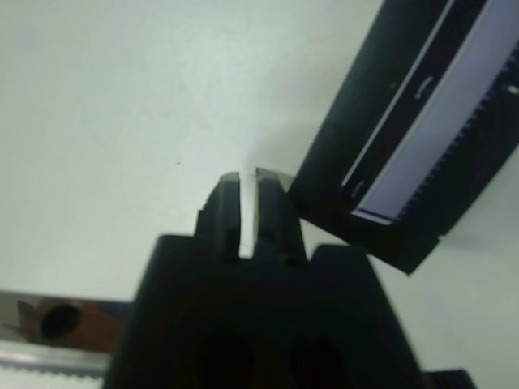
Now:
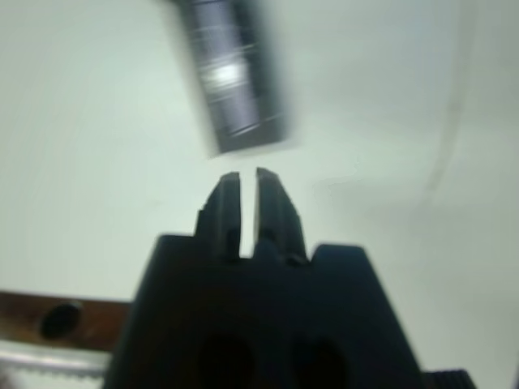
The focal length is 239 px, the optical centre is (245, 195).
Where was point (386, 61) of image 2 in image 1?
out of view
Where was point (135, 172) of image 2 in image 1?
[209, 171]
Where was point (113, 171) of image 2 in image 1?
[169, 162]
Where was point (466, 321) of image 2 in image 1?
out of view
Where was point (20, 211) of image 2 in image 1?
[13, 188]
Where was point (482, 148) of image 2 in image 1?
out of view
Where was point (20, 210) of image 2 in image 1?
[13, 186]
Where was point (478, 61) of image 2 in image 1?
out of view
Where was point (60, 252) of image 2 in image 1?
[64, 256]
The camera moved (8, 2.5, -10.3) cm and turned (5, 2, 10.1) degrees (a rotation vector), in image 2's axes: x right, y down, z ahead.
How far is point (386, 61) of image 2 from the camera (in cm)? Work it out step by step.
In image 1: out of view, so can't triangulate
Estimated depth: about 15.5 cm
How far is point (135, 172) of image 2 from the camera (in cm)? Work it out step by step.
In image 1: (209, 171)
Lens distortion: small
With the camera's turn undone = (209, 171) rotated by (-5, -2, -10.1) degrees = (199, 199)
Disparity in x = 199 - 135 = 64 px
Pixels from centre = 199 - 245 = -46 px
Depth = (focal length * move right - pixels from centre * move ahead) / disparity = (239 * 8 - (-46) * (-10.3)) / 64 = (1912 - 473.8) / 64 = 1438.2 / 64 = 22.5 cm
